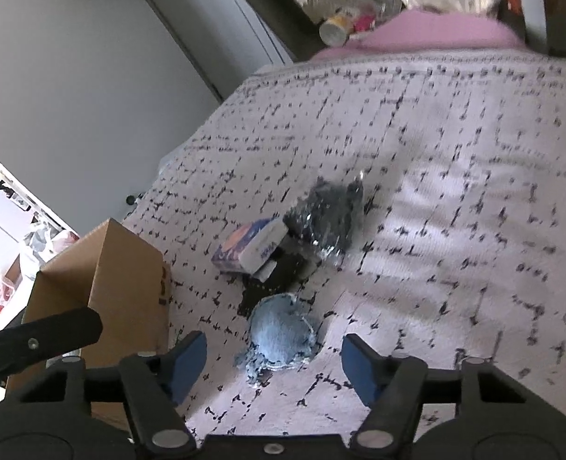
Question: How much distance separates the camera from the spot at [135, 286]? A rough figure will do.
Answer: 12 in.

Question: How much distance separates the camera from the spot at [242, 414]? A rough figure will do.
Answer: 9 in.

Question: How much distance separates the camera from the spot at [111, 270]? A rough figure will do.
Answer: 11 in.

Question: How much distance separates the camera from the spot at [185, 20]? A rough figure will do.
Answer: 50 in.

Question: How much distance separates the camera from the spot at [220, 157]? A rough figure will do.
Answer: 19 in.

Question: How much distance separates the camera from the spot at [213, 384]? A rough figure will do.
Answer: 10 in.

